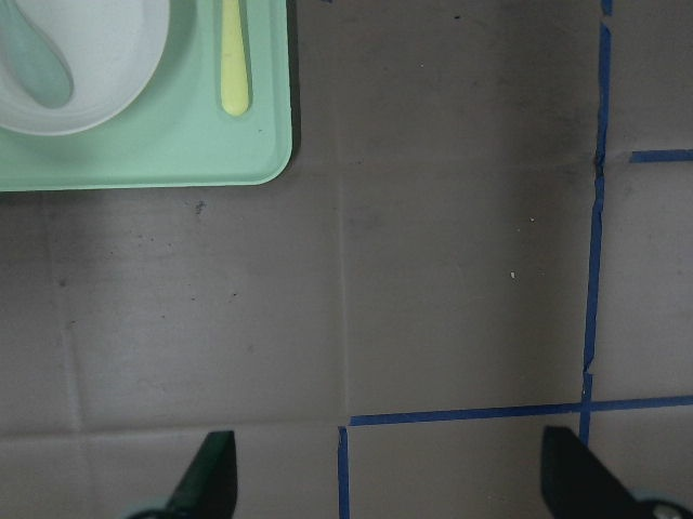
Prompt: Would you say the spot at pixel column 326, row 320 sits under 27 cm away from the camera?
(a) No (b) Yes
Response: (a)

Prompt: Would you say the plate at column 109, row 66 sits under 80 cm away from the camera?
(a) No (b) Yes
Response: (b)

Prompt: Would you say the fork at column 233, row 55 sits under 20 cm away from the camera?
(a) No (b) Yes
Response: (a)

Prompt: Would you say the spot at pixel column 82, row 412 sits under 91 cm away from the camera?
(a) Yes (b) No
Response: (a)

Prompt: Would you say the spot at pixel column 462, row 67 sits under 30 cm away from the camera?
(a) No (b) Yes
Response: (a)

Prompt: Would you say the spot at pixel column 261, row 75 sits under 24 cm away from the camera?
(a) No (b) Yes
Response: (a)

